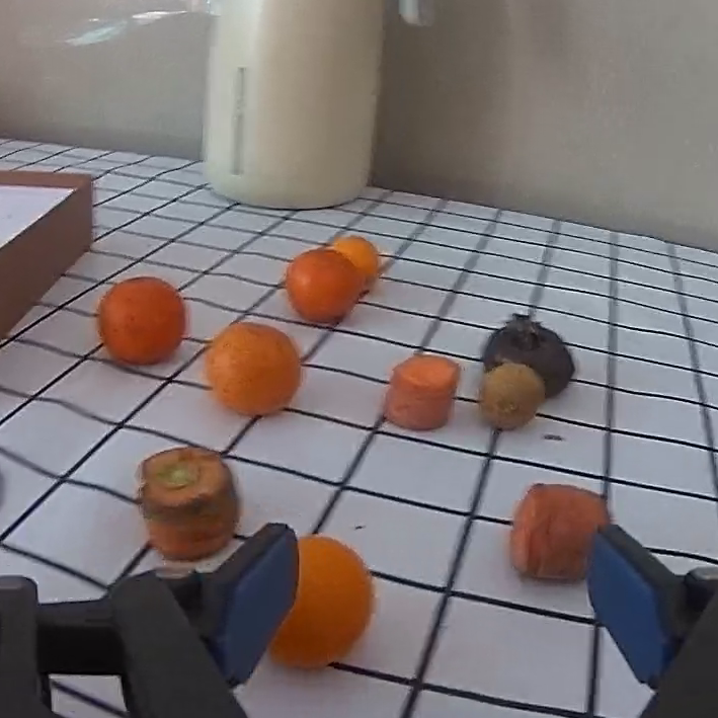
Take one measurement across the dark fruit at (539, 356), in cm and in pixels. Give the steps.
Actual size ~ 4.1 cm
Edges: (491, 335), (574, 372)
Size in pixels = sqrt((574 - 491)**2 + (372 - 335)**2) = 91 px
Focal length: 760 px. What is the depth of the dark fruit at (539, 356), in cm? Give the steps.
Depth = focal length * actual size / size in pixels = 760 * 4.1 / 91 = 34.2 cm
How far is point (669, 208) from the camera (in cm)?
62.7
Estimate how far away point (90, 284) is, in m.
0.398
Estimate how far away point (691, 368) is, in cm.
39.9
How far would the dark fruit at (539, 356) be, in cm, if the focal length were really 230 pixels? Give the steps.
Depth = focal length * actual size / size in pixels = 230 * 4.1 / 91 = 10.4 cm
